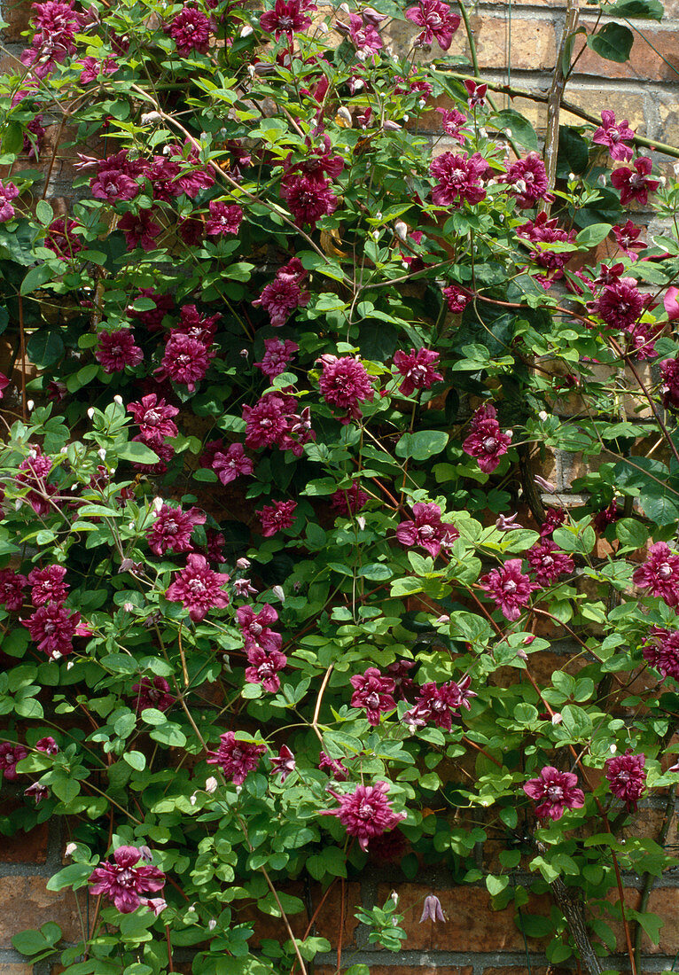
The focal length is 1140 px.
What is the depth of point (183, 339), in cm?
127.3
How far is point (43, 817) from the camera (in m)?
1.23
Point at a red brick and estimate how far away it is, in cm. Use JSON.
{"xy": [463, 920], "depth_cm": 127.8}
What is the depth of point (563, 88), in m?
1.40
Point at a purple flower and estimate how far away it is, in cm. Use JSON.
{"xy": [365, 812], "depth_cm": 105.0}
